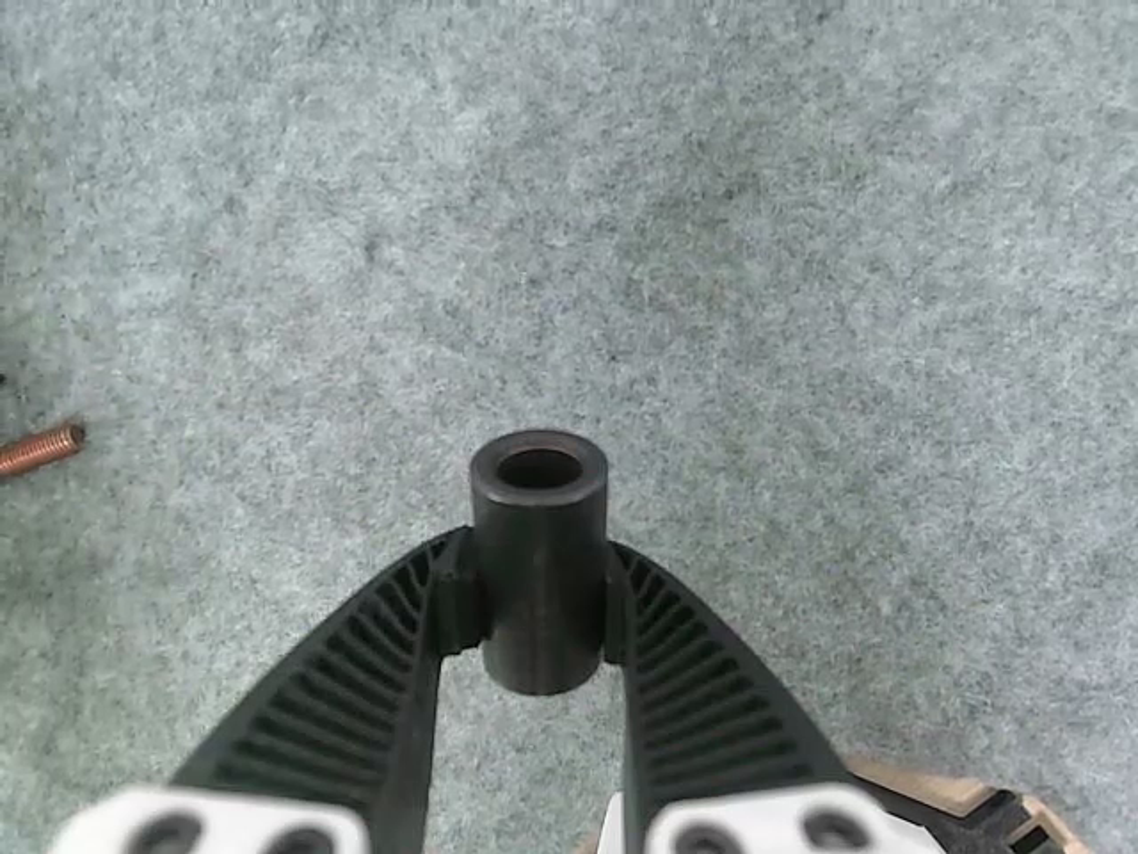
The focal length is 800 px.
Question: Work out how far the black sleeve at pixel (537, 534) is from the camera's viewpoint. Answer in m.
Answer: approximately 0.111 m

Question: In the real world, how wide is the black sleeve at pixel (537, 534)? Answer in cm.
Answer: approximately 1.9 cm

